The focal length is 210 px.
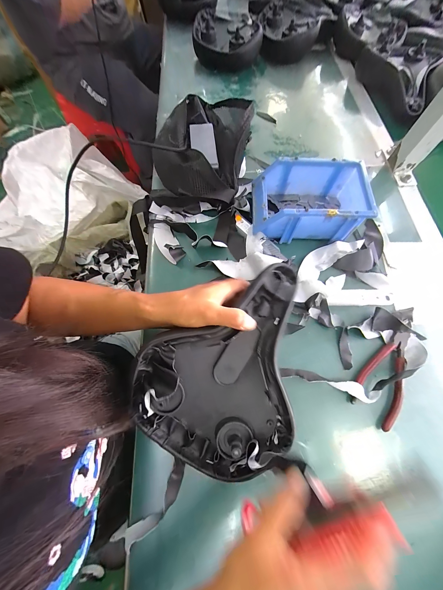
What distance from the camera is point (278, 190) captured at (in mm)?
415

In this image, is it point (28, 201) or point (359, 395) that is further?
point (28, 201)

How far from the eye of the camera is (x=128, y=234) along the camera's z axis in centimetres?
80.2

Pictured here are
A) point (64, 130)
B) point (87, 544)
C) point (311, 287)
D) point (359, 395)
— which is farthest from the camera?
point (64, 130)

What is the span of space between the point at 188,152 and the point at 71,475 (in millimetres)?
453

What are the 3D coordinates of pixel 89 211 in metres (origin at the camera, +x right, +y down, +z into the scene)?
(-0.498, -0.316, 0.805)

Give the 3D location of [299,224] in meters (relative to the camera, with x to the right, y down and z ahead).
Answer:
(0.124, -0.112, 0.338)

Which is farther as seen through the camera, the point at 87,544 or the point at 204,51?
the point at 204,51

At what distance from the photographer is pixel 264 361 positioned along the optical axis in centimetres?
23.5

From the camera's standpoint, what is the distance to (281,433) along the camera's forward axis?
8.75 inches

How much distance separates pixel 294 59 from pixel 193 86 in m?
0.32

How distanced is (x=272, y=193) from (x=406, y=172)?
0.30 metres

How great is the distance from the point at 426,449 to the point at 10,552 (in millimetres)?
422

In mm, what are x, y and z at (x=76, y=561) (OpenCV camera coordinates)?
(-101, 186, 148)

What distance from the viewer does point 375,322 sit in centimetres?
32.7

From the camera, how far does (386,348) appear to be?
0.31m

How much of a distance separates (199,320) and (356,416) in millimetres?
256

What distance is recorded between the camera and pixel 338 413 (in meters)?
0.29

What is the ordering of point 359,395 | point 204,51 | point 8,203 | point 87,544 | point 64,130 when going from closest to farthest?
point 87,544 < point 359,395 < point 204,51 < point 64,130 < point 8,203

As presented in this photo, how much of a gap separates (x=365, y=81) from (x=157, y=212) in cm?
72.6

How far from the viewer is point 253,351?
0.24 m

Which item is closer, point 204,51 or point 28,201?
point 204,51

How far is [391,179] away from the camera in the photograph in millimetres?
455
